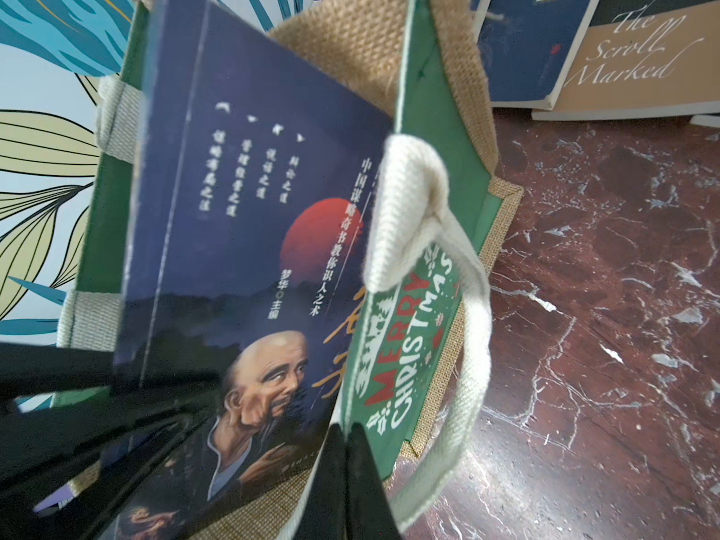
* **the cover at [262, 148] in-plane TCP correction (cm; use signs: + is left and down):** 2.6, -7.6
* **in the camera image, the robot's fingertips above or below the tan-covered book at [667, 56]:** below
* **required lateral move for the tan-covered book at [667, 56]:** right
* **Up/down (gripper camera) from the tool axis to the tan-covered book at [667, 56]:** up
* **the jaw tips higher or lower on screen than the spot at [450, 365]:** lower
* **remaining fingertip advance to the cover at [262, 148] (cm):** 3.9
